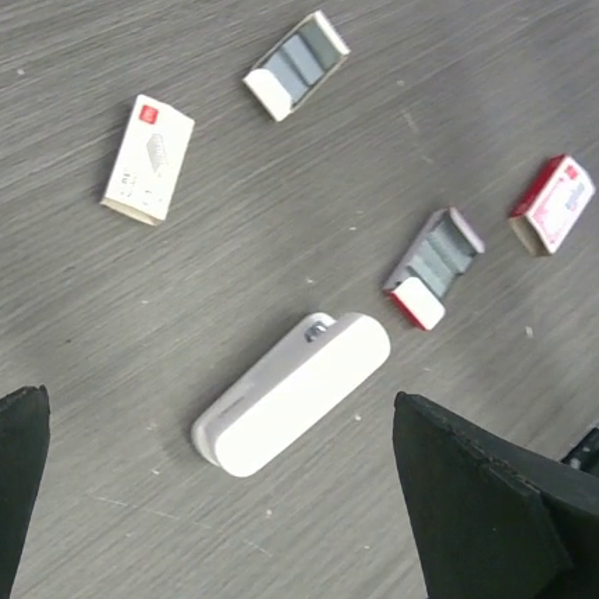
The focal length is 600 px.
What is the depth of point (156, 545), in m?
0.30
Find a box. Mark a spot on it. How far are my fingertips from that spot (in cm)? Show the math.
Where the fingertips would meet: at (219, 402), depth ≈ 14.9 cm
Box: at (145, 173), depth ≈ 28.6 cm
Ahead = object depth − fingertip depth = 28.6 − 14.9 = 13.7 cm
Right of the fingertips ≈ -3.7 cm
Down from the fingertips ≈ -9.2 cm
Straight-line distance = √(ahead² + right² + down²) = √(13.7² + (-3.7)² + (-9.2)²) = 16.9 cm
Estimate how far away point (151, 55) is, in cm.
30.7
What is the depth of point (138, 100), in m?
0.29
